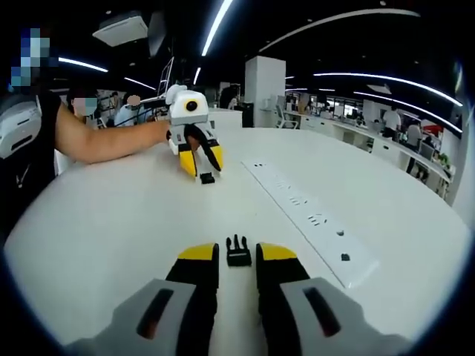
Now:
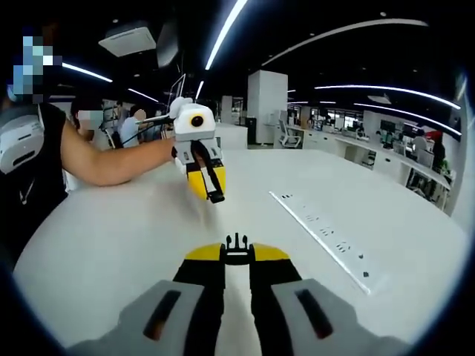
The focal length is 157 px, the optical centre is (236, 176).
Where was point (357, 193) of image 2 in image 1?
[345, 168]
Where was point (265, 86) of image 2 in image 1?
[262, 72]
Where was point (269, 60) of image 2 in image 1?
[267, 46]
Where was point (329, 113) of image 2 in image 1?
[328, 100]
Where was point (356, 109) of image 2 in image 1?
[356, 98]
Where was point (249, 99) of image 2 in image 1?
[246, 84]
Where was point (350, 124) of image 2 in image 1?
[350, 113]
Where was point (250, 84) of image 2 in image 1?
[247, 70]
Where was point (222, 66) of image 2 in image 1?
[218, 52]
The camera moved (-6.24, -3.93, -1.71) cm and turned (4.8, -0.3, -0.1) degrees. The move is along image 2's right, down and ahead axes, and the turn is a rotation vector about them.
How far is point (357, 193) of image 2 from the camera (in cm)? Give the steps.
Same point in image 1: (345, 168)
Lens distortion: too large to triangulate
Depth ~ 33.0 cm
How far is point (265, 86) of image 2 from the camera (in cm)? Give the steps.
Same point in image 1: (262, 72)
Lens distortion: too large to triangulate
Depth ~ 424.1 cm
